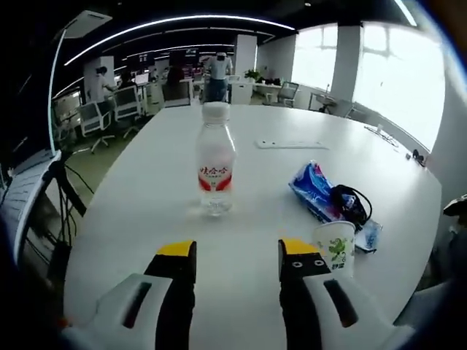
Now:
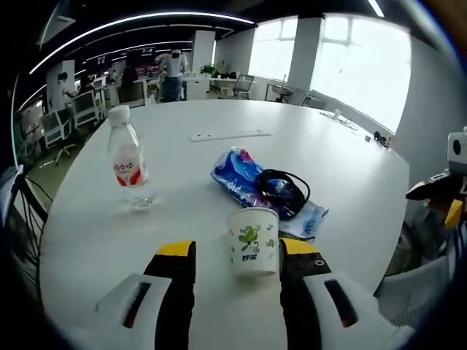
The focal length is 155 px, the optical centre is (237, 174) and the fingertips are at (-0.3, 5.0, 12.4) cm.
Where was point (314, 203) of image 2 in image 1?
[372, 220]
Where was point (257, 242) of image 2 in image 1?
[344, 253]
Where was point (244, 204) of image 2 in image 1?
[320, 217]
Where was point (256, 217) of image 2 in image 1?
[343, 230]
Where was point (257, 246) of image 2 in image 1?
[345, 256]
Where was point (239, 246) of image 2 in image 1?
[329, 256]
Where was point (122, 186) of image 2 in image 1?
[205, 190]
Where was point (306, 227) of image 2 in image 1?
[368, 241]
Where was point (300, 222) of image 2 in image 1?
[363, 236]
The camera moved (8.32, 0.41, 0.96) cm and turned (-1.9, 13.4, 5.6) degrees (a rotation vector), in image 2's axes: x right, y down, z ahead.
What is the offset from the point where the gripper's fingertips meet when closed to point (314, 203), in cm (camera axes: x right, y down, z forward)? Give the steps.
In image 1: (372, 220)
Lens distortion: too large to triangulate
Estimated depth ≈ 28.1 cm
Right of the camera ≈ 15.4 cm
Down from the camera ≈ 6.0 cm
From the fingertips = (right, down, depth) − fingertips = (15.4, 6.0, 28.1) − (-0.3, 5.0, 12.4) = (15.7, 1.0, 15.7) cm
Between the fingers? no
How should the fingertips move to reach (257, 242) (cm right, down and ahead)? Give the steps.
In image 1: (344, 253)
Lens distortion: too large to triangulate
Estimated depth ≈ 16.0 cm
Right of the camera ≈ 2.2 cm
Down from the camera ≈ 7.7 cm
From the fingertips = (right, down, depth) − fingertips = (2.2, 7.7, 16.0) − (-0.3, 5.0, 12.4) = (2.5, 2.7, 3.6) cm
Between the fingers? no
